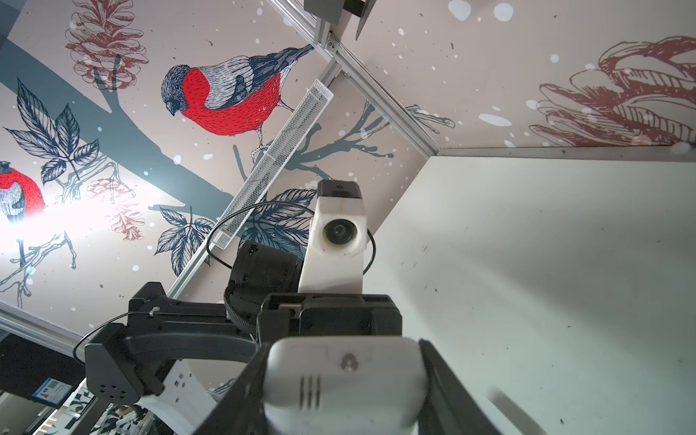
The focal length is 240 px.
Q: Any idea how far pixel (252, 200) is from pixel (186, 216), in m? Tell me briefly.
A: The distance is about 0.201 m.
Q: Which of the two, pixel (249, 403) or pixel (388, 32), is further from the camera? Tell me briefly.
A: That would be pixel (388, 32).
Q: If I'm looking through this camera, how far away is pixel (609, 13), in m? Tell me briefly.
A: About 0.235 m.
Q: Pixel (252, 200) and pixel (491, 72): which of them is farther from the lens? Tell me briefly.
A: Pixel (252, 200) is farther.
Q: Depth estimate for pixel (359, 280), please. [m] Tell me briefly.
A: The camera is 0.174 m from pixel (359, 280).
Q: depth from camera for pixel (186, 216)
[m] Tell me briefly.
A: The camera is 0.681 m from pixel (186, 216).
Q: Using depth, how far is pixel (491, 72) from pixel (359, 280), in m? Tell me briefly.
A: Best guess: 0.396 m.
